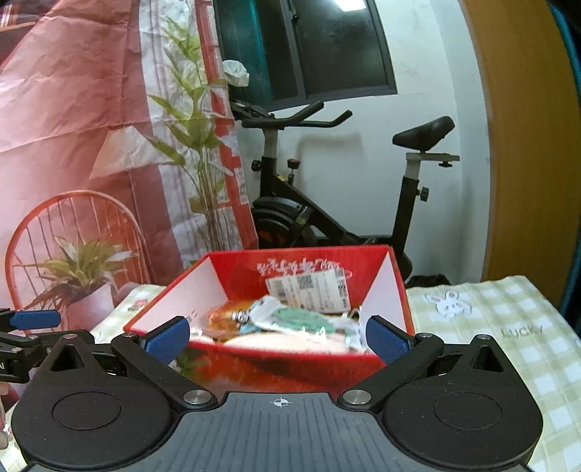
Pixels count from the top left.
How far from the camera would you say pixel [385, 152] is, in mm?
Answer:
1129 mm.
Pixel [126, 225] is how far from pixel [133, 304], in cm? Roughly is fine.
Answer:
22 cm.
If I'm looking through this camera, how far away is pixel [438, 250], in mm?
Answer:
1178 mm.
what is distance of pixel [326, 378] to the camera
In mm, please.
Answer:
209 mm.
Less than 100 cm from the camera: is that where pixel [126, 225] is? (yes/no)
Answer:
Yes.
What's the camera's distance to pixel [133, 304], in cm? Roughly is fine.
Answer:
59 cm.
